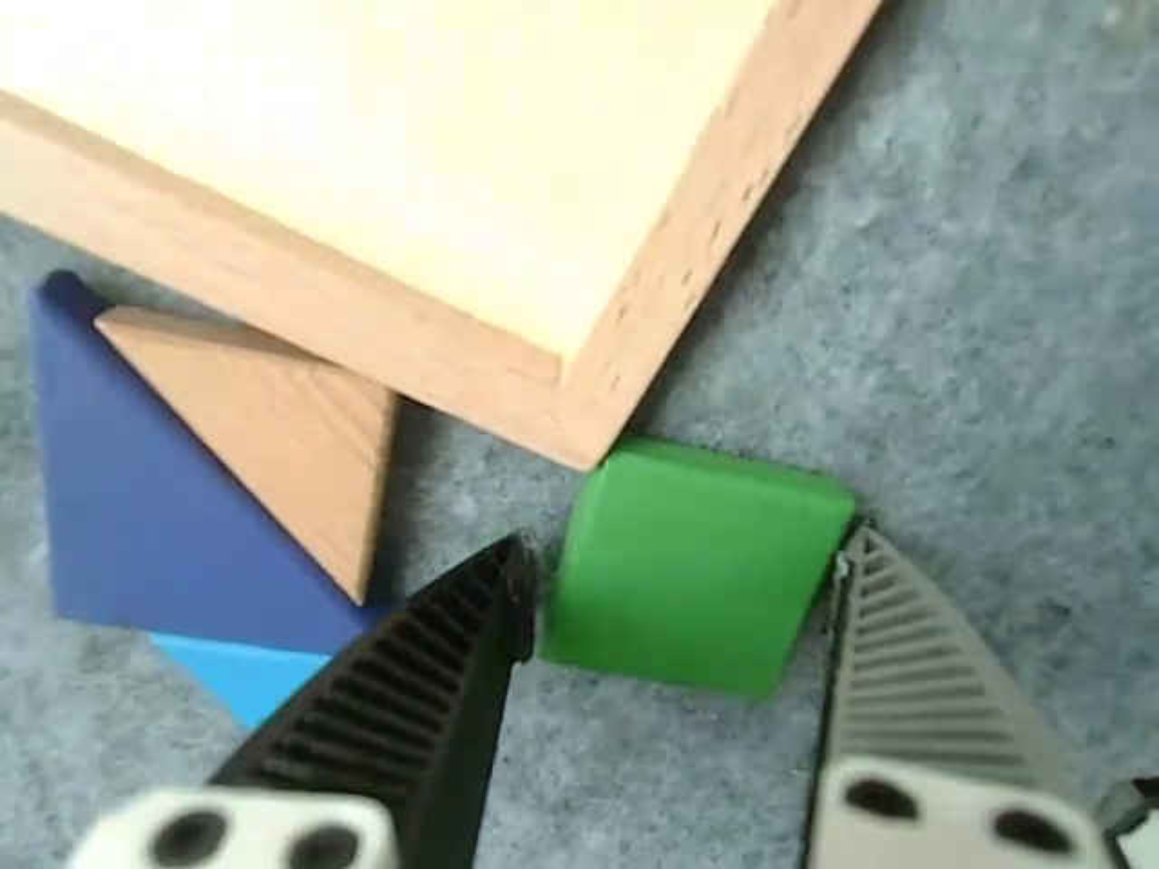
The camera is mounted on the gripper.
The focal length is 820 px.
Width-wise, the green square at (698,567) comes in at 1.4 in.
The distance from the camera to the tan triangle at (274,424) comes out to 4.0 in.
